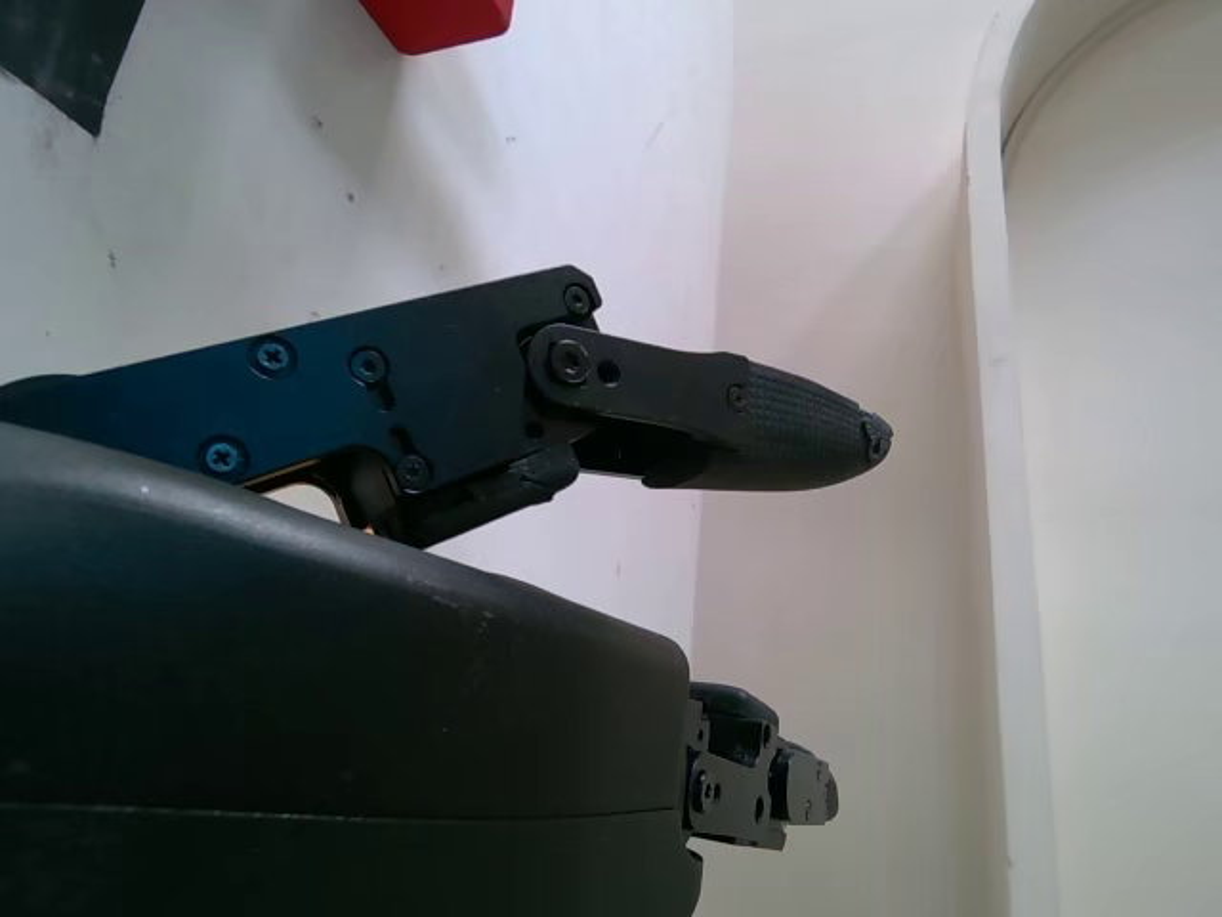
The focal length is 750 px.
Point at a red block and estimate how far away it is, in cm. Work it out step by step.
Position in the image: (440, 29)
Opposite edges: (380, 27), (508, 27)
Apparent size = 508 - 380 = 128 px
Physical size ~ 4.8 cm
Depth = focal length * physical size / apparent size = 750 * 4.8 / 128 = 28.1 cm
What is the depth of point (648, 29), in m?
0.591
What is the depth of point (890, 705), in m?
0.739
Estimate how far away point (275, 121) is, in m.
0.236
